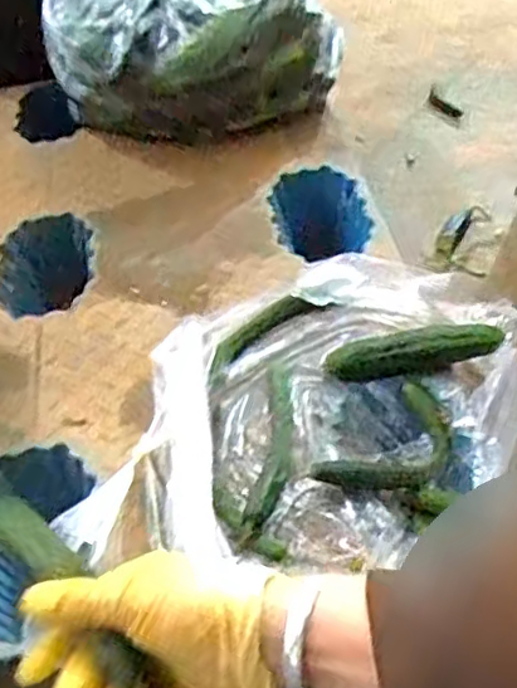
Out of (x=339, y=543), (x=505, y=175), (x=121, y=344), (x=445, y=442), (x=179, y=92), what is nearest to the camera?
(x=339, y=543)

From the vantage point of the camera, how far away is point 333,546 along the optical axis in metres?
0.72

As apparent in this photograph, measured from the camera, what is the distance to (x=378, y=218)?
1067 millimetres

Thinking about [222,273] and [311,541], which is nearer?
[311,541]

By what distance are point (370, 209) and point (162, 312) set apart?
34.0cm

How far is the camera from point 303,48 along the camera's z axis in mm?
1171

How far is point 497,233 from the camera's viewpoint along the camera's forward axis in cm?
123.3

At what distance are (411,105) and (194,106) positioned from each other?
52.9cm

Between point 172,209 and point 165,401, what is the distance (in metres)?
0.44

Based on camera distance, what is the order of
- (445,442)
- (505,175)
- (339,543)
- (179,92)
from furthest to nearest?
(505,175) > (179,92) > (445,442) > (339,543)

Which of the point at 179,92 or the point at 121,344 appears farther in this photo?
the point at 179,92

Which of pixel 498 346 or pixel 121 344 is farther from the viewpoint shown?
pixel 121 344

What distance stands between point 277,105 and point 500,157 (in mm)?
453

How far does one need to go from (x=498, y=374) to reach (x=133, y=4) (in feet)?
2.54

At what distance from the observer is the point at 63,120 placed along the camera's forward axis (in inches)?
51.89

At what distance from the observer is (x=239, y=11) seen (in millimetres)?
1079

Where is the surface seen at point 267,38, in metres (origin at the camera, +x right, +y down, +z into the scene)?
(0.015, -0.455, 1.123)

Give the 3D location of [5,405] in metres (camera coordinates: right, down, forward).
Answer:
(-0.300, 0.074, 0.896)

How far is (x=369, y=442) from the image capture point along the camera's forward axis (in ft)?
2.71

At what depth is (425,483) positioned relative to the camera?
775 millimetres

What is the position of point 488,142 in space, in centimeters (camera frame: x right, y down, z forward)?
(43.8, -38.2, 139.2)

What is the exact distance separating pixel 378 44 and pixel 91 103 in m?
0.70

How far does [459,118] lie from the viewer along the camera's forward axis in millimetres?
1479
